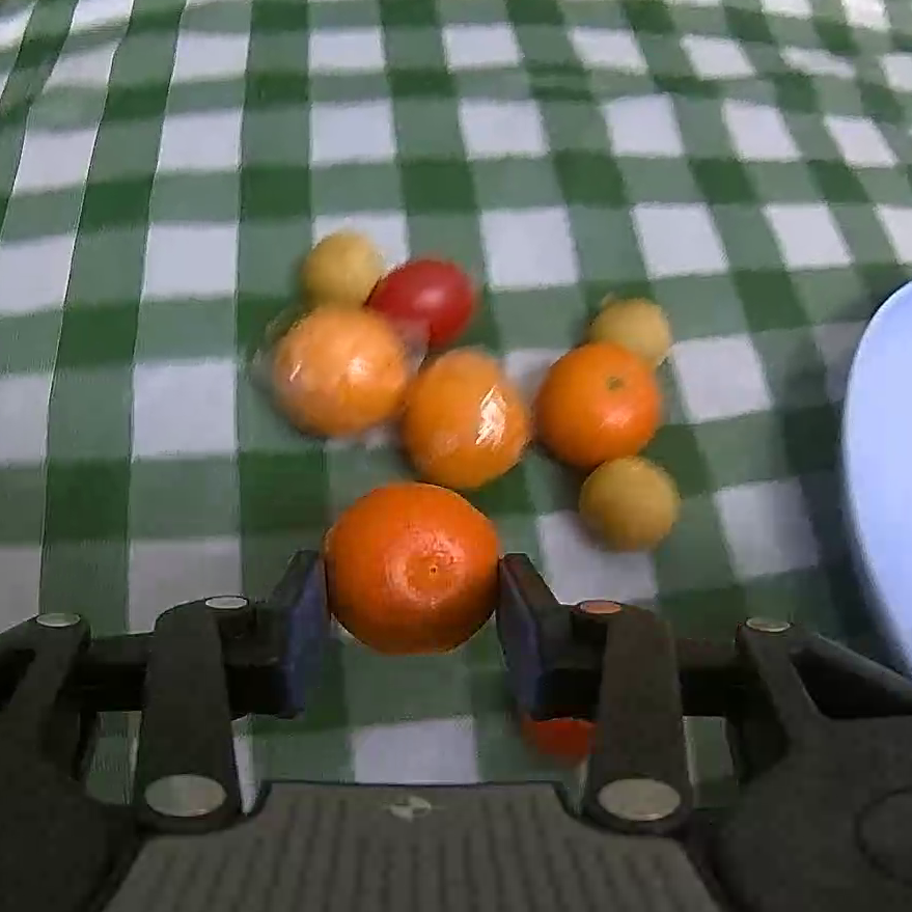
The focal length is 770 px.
Q: Should a planner that only sees the right half of the picture be able to grasp the green checked cloth at (751, 12)? Return JSON.
A: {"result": "yes"}
Q: If a robot asked for the rightmost of the red tomato at (429, 294) and the yellow fruit at (631, 499) picked the red tomato at (429, 294), did it make a mistake? Return JSON.
A: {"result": "yes"}
Q: If the red tomato at (429, 294) shifted slightly left in the frame, would the horizontal distance between the red tomato at (429, 294) and the yellow fruit at (631, 499) shrink? Return JSON.
A: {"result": "no"}
Q: Which of the yellow fruit at (631, 499) or the red tomato at (429, 294) has the larger y coordinate if y increases upward in the image? Return JSON.
A: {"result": "the red tomato"}
Q: If a printer prints this photo starting from its bottom edge, which of the red tomato at (429, 294) or the yellow fruit at (631, 499) gets printed first? Return JSON.
A: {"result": "the yellow fruit"}
